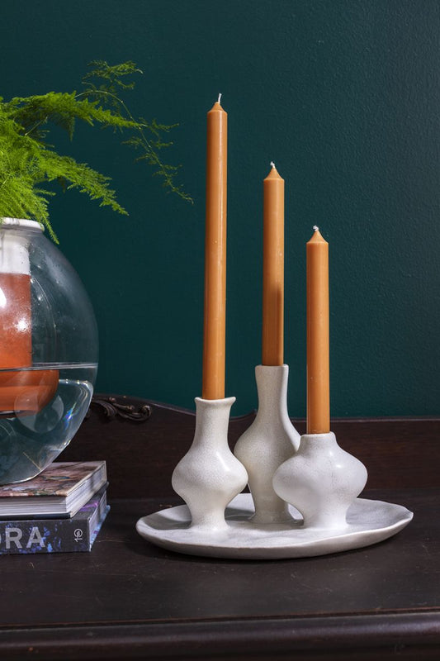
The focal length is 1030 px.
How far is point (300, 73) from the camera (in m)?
1.449
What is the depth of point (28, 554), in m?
1.068
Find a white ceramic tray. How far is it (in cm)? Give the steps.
Pixel: (272, 535)
Opposite edges: (144, 535), (411, 518)
Span in the image = sqrt((411 - 144)**2 + (535 - 518)**2) = 268 px
True span ~ 27.1 cm
Depth = focal length * true span / span in the image = 1030 * 27.1 / 268 = 104.2 cm
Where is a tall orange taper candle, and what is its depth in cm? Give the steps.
Pixel: (216, 255)
Opposite edges: (214, 397), (219, 97)
Span in the image = sqrt((219 - 214)**2 + (397 - 97)**2) = 300 px
True span ~ 31.5 cm
Depth = focal length * true span / span in the image = 1030 * 31.5 / 300 = 108.2 cm
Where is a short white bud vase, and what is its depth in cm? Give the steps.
Pixel: (268, 443)
Opposite edges: (263, 522), (272, 365)
Span in the image = sqrt((272 - 263)**2 + (522 - 365)**2) = 157 px
True span ~ 16.8 cm
Depth = focal length * true span / span in the image = 1030 * 16.8 / 157 = 110.2 cm
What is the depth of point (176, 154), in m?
1.437
